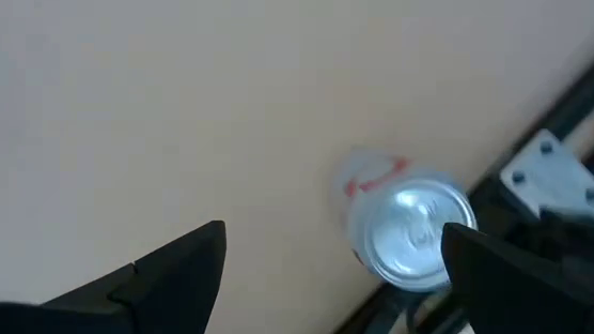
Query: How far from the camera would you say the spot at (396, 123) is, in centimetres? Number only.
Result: 21.8
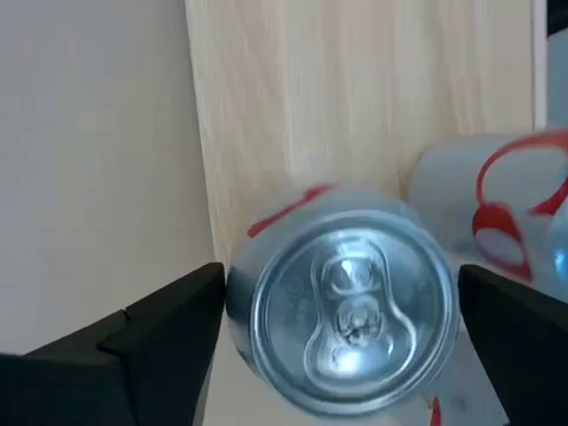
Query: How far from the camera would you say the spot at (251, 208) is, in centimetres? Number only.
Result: 19.8
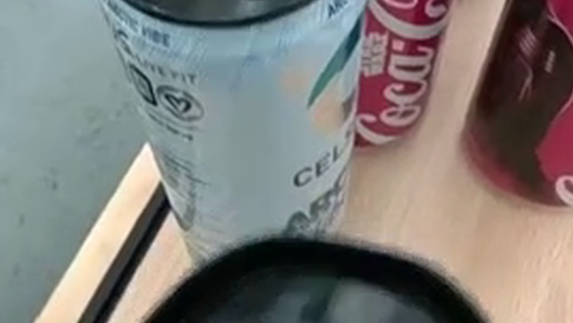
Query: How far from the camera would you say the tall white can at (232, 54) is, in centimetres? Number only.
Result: 13.4
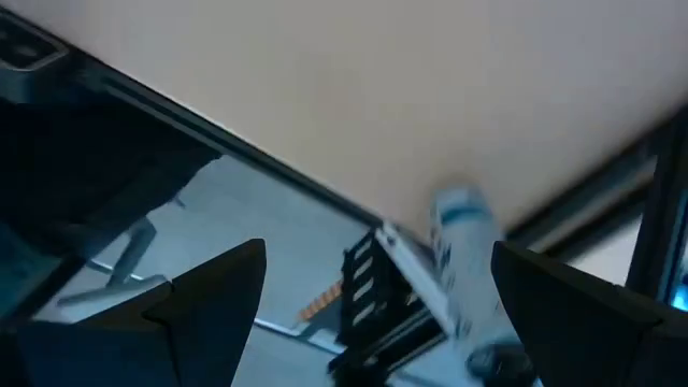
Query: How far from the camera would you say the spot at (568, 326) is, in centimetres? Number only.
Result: 7.4
